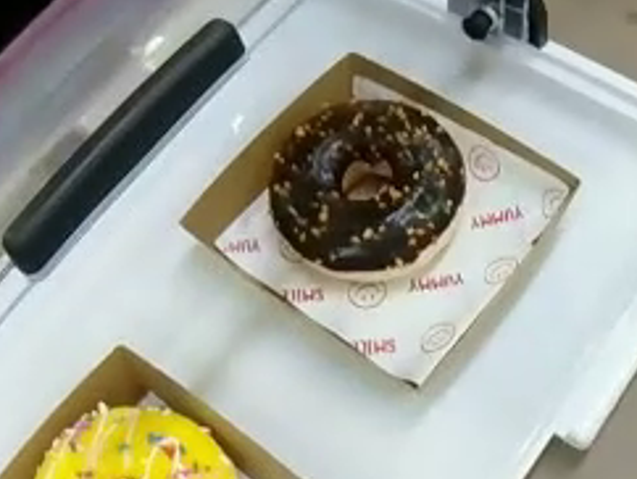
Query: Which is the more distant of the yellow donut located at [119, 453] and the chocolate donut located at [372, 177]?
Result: chocolate donut
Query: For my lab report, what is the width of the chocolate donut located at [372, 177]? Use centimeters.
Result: 9.2
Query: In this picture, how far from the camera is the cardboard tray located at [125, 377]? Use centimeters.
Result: 40.5
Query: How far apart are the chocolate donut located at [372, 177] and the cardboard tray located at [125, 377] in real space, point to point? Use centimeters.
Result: 14.7
